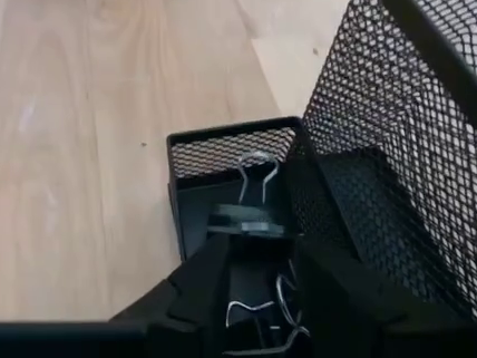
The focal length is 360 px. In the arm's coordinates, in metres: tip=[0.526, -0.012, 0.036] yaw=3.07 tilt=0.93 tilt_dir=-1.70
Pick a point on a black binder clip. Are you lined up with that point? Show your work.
Black binder clip: at (246, 220)
Where the gripper would land, going straight down: (246, 286)
Gap right in the picture ~ -0.001 m
Gap up in the picture ~ 0.023 m
Picture right, in the arm's axes = (cos(yaw), sin(yaw)) = (cos(3.07), sin(3.07)) = (-0.997, 0.072)
Picture up, in the arm's axes = (-sin(yaw), cos(yaw)) = (-0.072, -0.997)
Move = gap right * picture right + gap up * picture up = -0.001 * (-0.997, 0.072) + 0.023 * (-0.072, -0.997) = (-0.001, -0.023) m
Goal = tip + move = (0.526, -0.012) + (-0.001, -0.023) = (0.525, -0.035) m
Length of the move = sqrt((-0.001)**2 + (-0.023)**2) = 0.023 m
Lined up (within 0.02 m)? 0.023 >= 0.02, so no
